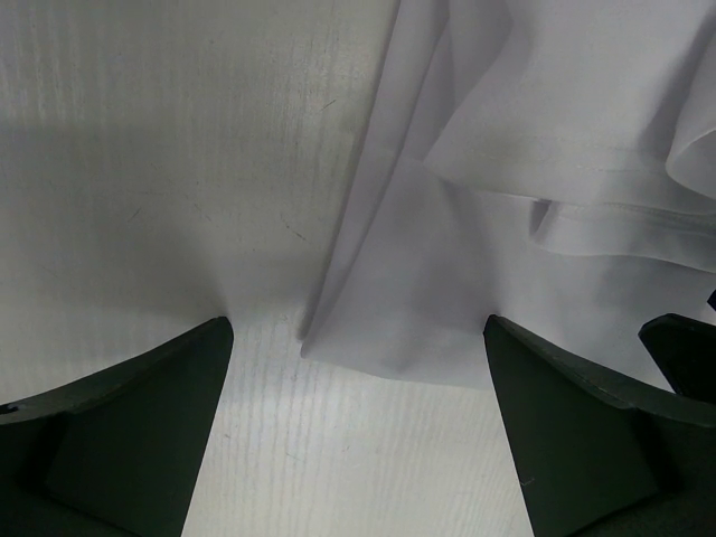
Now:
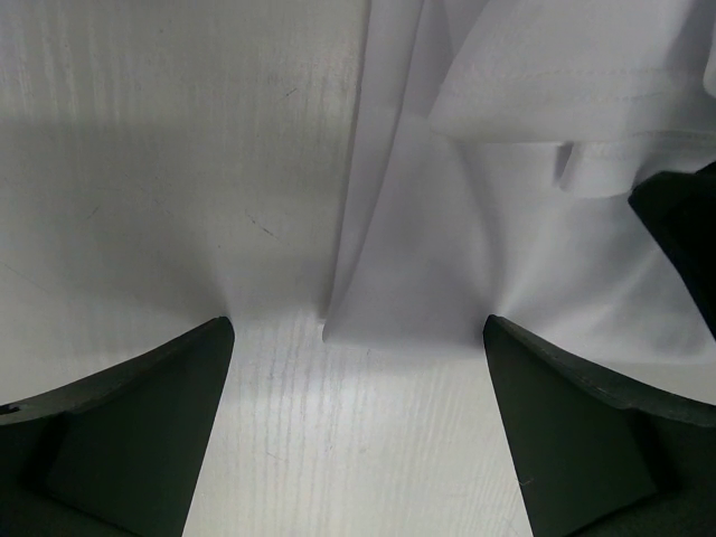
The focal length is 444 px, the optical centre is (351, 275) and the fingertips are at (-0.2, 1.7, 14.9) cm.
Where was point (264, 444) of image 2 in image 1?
[284, 445]
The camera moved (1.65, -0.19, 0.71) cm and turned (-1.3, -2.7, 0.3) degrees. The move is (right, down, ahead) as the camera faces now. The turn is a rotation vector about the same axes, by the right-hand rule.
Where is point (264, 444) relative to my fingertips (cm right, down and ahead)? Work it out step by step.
In image 1: (284, 445)
Lens distortion: small
With the camera's turn undone = (284, 445) rotated by (1.3, 2.7, -0.3) degrees = (307, 433)
Parallax in x = 307 - 264 = 43 px
Pixels from centre = 307 - 351 = -44 px
Depth = (focal length * move right - pixels from centre * move ahead) / parallax = (444 * 1.65 - (-44) * 0.71) / 43 = (732.6 - (-31.24)) / 43 = 763.84 / 43 = 17.8 cm
Right of the camera = (x - centre x) * depth / focal length = (264 - 351) * 17.8 / 444 = -3.5 cm
Down from the camera = (y - centre y) * depth / focal length = (444 - 275) * 17.8 / 444 = 6.8 cm
From the fingertips = (right, down, depth) - fingertips = (-3.5, 6.8, 17.8) - (-0.2, 1.7, 14.9) = (-3.3, 5.1, 2.9) cm
Would closing now pinch that exact spot? no
